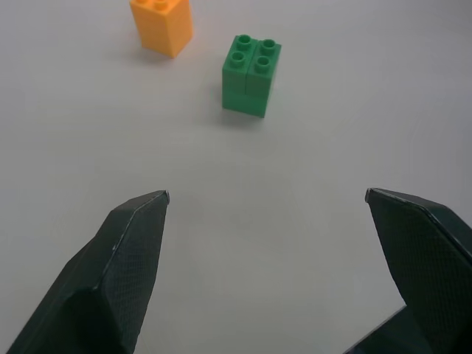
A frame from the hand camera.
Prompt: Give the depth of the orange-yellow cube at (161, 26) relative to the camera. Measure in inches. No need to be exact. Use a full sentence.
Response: The distance from the camera to the orange-yellow cube at (161, 26) is 8 inches.

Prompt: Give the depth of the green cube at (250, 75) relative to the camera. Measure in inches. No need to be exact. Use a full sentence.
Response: The distance from the camera to the green cube at (250, 75) is 7 inches.

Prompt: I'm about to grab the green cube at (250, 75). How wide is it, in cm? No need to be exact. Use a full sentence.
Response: The span of the green cube at (250, 75) from edge to edge is 3 centimeters.

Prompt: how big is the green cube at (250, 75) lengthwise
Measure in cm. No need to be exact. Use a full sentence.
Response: Based on the photo, the length of the green cube at (250, 75) is estimated at 5 centimeters.

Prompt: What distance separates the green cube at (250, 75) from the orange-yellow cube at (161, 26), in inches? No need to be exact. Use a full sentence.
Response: The direct distance between the green cube at (250, 75) and the orange-yellow cube at (161, 26) works out to 3 inches.

